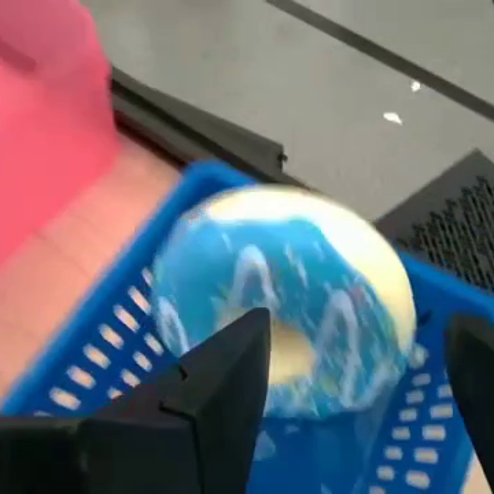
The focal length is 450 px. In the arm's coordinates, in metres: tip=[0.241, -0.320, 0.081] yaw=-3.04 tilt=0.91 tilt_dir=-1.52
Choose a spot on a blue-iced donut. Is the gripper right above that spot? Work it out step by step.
Blue-iced donut: pixel (281, 319)
Spot straight below the gripper: (347, 344)
Gap right in the picture ≈ -0.018 m
Gap up in the picture ≈ 0.007 m
Picture right, in the arm's axes = (cos(yaw), sin(yaw)) = (cos(-3.04), sin(-3.04)) = (-0.995, -0.101)
Picture up, in the arm's axes = (-sin(yaw), cos(yaw)) = (0.101, -0.995)
Move = gap right · picture right + gap up · picture up = -0.018 · (-0.995, -0.101) + 0.007 · (0.101, -0.995) = (0.019, -0.005) m
New position = tip + move = (0.241, -0.320) + (0.019, -0.005) = (0.260, -0.325) m
Length of the move = √(0.019² + (-0.005)²) = 0.01965 m
Lined up (within 0.02 m)? 0.01965 < 0.02, so yes
